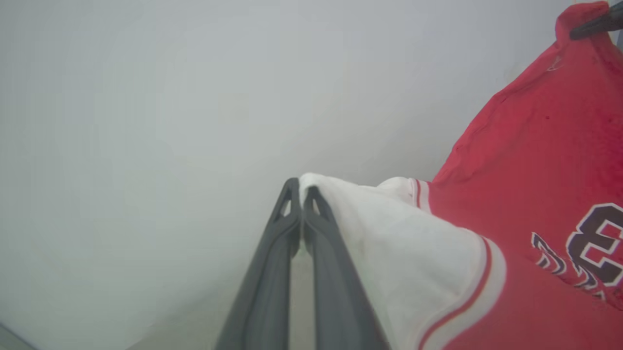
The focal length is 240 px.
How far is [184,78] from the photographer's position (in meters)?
0.43

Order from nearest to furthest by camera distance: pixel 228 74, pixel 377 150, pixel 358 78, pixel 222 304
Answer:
pixel 222 304 → pixel 228 74 → pixel 358 78 → pixel 377 150

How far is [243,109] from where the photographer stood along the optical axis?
1.541 ft

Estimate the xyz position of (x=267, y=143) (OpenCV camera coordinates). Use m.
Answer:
(-0.092, -0.051, 0.502)

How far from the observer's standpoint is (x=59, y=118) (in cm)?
35.5

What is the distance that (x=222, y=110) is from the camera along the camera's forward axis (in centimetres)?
46.0

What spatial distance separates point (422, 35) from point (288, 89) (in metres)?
0.31

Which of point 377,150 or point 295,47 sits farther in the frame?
point 377,150

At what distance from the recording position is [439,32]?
502 mm

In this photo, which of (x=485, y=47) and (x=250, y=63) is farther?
(x=485, y=47)

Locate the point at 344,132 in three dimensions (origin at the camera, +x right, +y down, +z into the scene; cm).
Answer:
(7.5, -8.0, 53.3)

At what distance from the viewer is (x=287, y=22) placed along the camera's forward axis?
0.44m

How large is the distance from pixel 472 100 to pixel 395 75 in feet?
0.76

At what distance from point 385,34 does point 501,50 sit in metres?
0.32

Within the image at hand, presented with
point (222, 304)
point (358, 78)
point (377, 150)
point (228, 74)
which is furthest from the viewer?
point (377, 150)

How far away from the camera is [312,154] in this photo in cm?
53.3

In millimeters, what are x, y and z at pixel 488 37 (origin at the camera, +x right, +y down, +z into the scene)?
(412, -305, 532)

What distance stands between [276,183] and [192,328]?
29.7cm

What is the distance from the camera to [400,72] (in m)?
0.52

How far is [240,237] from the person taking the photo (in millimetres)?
540

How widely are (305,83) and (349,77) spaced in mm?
96

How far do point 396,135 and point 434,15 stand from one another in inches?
10.08
